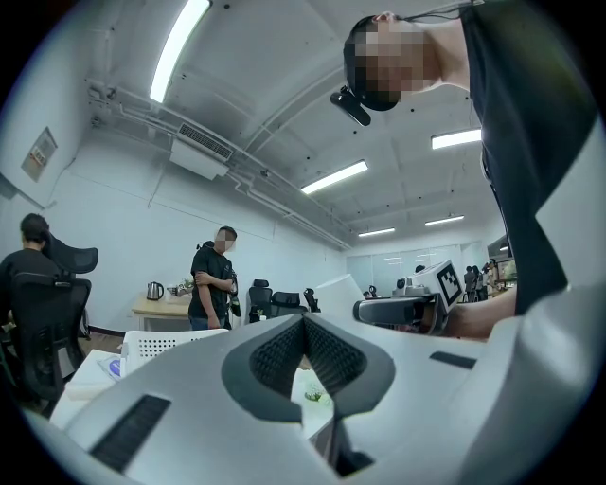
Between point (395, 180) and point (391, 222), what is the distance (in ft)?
8.193

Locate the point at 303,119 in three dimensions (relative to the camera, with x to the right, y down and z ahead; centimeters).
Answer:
(1.3, -211.7, 200.7)

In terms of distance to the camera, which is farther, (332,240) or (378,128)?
(332,240)

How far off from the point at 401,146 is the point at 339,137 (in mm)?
1350

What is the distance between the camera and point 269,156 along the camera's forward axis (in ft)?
9.209

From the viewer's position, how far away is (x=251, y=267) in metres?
3.070

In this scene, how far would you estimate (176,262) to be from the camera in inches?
76.61

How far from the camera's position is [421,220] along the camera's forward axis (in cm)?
468.6

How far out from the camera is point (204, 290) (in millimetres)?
996

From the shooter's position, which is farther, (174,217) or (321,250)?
(321,250)

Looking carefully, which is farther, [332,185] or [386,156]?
[332,185]

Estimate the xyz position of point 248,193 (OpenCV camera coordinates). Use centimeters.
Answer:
(-110.9, -100.4, 273.1)

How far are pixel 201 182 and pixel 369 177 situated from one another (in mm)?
3928

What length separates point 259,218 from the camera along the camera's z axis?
3.443m

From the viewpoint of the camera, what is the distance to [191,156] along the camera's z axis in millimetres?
1757

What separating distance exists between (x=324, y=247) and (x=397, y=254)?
287.2cm

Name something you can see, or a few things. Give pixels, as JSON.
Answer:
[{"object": "basket", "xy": [161, 346]}]

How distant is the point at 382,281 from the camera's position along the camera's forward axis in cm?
488.5
